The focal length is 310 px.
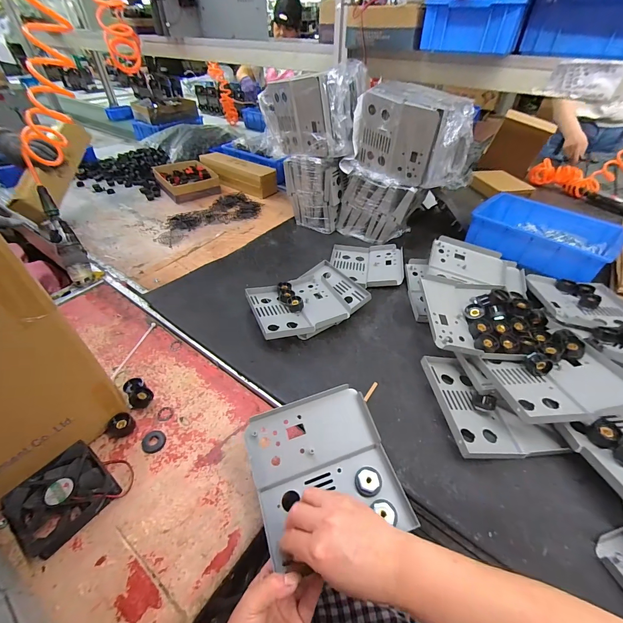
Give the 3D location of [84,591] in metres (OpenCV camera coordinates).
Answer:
(-0.249, 0.307, 0.341)

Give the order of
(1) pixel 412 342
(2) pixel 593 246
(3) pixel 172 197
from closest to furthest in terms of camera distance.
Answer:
1. (1) pixel 412 342
2. (2) pixel 593 246
3. (3) pixel 172 197

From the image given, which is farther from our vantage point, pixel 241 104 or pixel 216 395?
pixel 241 104

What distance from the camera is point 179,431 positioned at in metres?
0.46

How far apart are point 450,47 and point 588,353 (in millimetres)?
619

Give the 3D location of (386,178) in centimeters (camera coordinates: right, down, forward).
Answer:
(17.7, -31.2, 72.8)

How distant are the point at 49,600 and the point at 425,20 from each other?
1060mm

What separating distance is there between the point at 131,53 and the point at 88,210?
1.992 ft

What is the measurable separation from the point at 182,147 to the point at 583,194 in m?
1.45

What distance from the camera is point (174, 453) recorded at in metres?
0.44

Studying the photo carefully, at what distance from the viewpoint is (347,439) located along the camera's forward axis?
397 millimetres

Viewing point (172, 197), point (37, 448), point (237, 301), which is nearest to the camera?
point (37, 448)

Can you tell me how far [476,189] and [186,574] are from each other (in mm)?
1242

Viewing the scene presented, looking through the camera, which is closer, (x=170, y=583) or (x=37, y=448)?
(x=170, y=583)

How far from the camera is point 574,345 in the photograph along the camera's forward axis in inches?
18.67

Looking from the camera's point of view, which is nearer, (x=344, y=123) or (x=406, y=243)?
(x=344, y=123)

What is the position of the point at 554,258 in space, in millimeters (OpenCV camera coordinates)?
(543, -119, 694)

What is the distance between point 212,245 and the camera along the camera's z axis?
32.66 inches

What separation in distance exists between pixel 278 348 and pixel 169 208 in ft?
2.33

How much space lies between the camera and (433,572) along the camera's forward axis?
0.26m

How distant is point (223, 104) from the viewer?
1.84 metres

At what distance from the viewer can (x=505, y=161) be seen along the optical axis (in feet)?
3.86

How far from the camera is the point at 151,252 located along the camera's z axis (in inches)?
31.38
